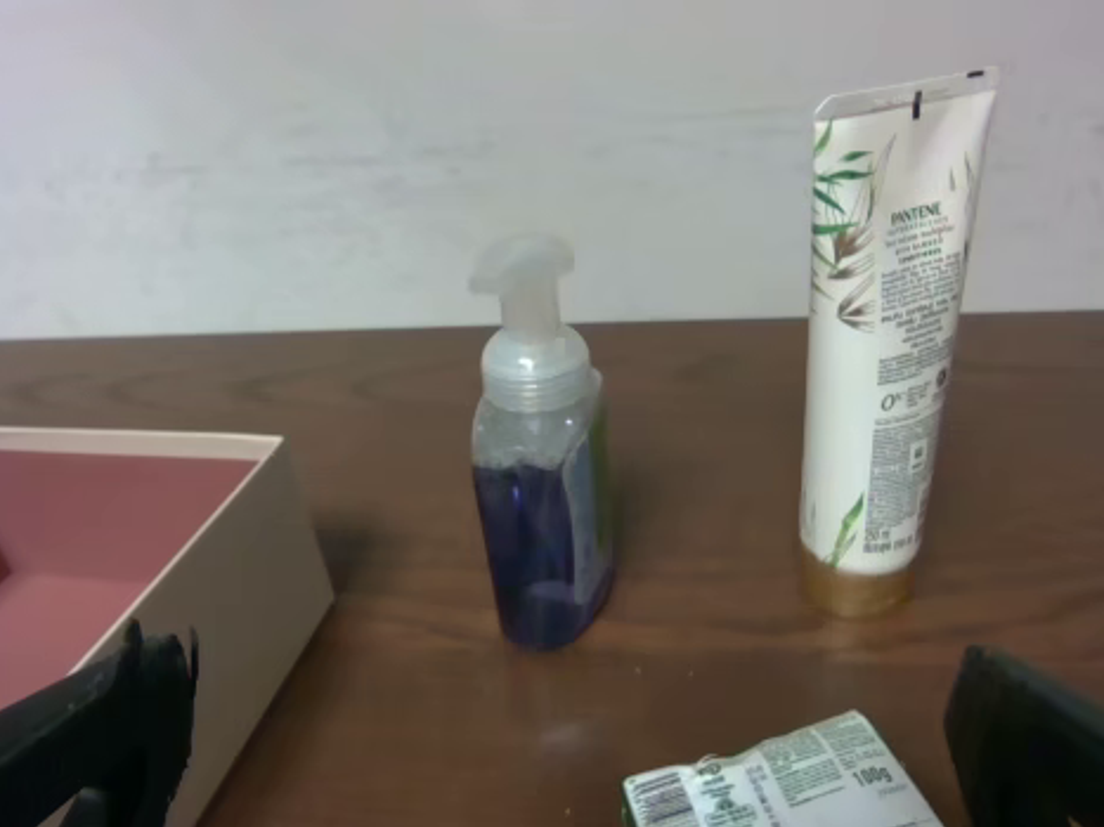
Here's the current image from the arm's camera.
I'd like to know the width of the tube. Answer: 5.3 centimeters
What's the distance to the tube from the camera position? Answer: 24.0 centimeters
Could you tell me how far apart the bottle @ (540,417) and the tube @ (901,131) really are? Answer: 15.3 centimeters
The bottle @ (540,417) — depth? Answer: 28.4 centimeters
